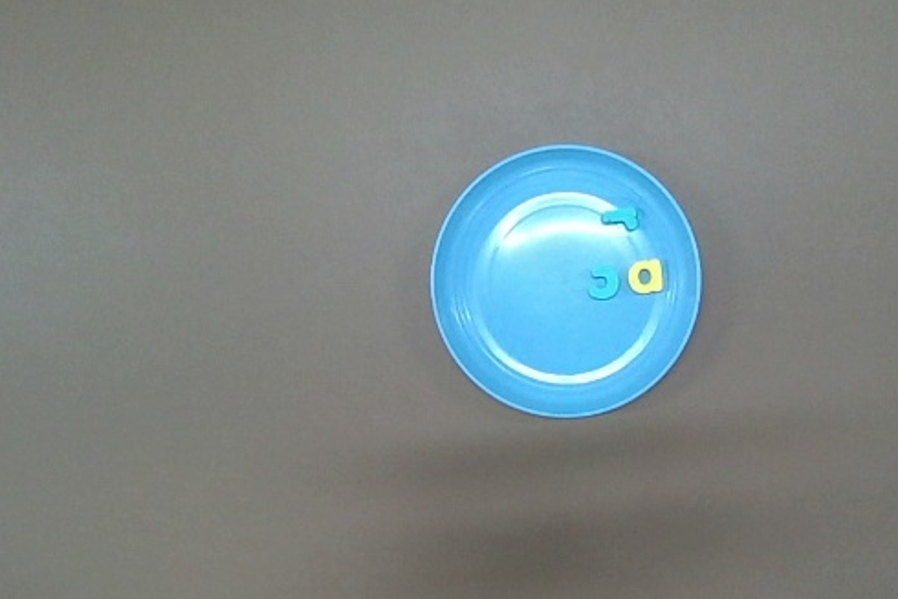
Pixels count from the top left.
**Question:** How far into the scene is the blue plate at (567, 257), counting from the camera?
**Answer:** Its depth is about 535 mm.

**Question:** Quick check: the blue plate at (567, 257) wider than 100 mm? Answer yes or no.
**Answer:** Yes.

